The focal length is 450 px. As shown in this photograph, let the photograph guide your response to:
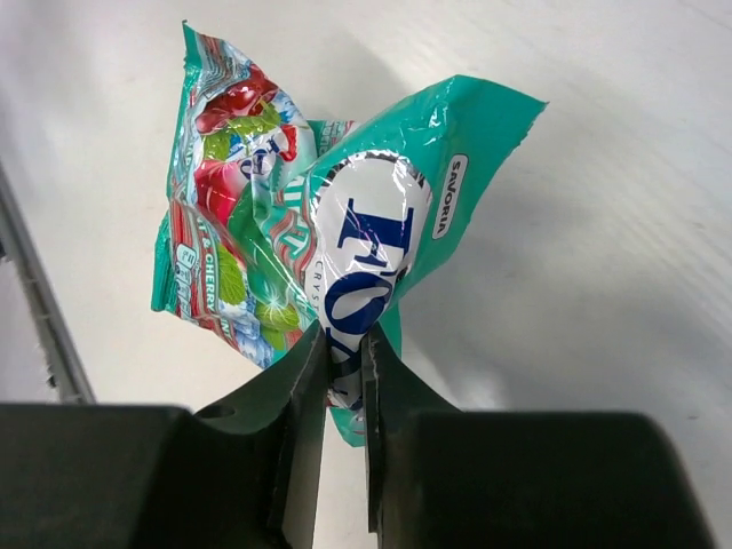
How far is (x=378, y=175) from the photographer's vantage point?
0.112 metres

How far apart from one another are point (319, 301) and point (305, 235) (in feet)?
0.071

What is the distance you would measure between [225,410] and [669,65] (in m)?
0.192

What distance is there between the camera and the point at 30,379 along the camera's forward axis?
0.425 meters

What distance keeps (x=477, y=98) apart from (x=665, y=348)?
12.0cm

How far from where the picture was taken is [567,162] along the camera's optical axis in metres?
0.182

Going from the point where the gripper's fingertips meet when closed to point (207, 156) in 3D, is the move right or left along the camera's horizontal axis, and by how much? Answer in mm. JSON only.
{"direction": "left", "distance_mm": 50}

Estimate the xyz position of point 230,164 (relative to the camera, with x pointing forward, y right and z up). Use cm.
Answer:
(15.5, -4.7, 4.1)

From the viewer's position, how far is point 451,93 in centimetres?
10.5

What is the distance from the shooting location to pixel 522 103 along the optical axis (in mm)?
112

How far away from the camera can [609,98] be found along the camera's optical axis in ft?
0.574

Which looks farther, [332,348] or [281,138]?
[281,138]

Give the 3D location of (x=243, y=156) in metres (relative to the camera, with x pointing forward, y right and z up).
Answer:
(0.154, -0.043, 0.043)

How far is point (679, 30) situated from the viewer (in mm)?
164

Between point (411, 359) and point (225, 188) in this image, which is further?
point (411, 359)

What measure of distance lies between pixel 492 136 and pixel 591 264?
8.8 cm

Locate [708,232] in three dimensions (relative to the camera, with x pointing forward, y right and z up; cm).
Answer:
(15.7, 12.1, 1.7)

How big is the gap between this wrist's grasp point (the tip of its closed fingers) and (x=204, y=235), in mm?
73

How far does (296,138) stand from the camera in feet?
0.499

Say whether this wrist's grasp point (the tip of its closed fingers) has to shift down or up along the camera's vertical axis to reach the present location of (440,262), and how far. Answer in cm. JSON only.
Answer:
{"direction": "up", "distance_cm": 2.2}

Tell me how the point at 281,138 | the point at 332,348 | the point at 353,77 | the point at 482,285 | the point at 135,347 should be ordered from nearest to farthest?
1. the point at 332,348
2. the point at 281,138
3. the point at 482,285
4. the point at 353,77
5. the point at 135,347

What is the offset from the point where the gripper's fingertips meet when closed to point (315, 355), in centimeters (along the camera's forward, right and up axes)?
(-4.1, -0.6, -0.1)

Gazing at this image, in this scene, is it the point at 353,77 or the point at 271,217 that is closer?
the point at 271,217

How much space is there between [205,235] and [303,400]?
0.115 metres

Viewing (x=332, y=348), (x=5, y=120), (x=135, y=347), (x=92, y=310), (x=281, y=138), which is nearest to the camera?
(x=332, y=348)

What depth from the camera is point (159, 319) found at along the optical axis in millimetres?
325

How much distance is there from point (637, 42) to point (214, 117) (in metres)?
0.163
